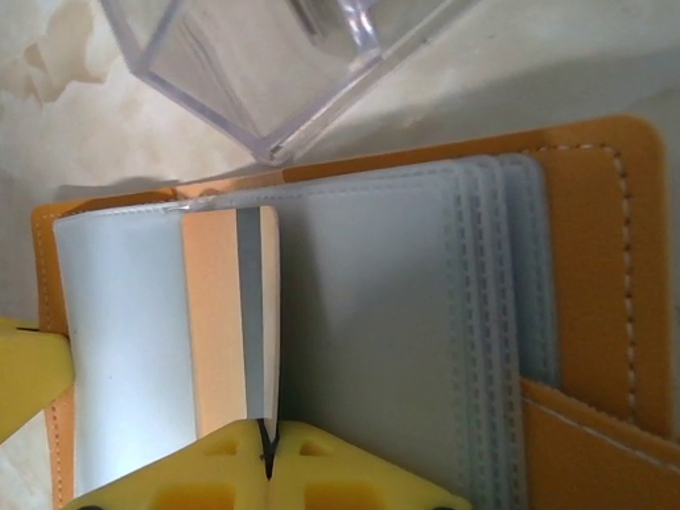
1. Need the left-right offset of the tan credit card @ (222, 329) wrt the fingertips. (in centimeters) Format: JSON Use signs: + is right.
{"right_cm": -1.0}
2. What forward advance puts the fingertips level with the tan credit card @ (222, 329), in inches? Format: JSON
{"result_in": 0.9}
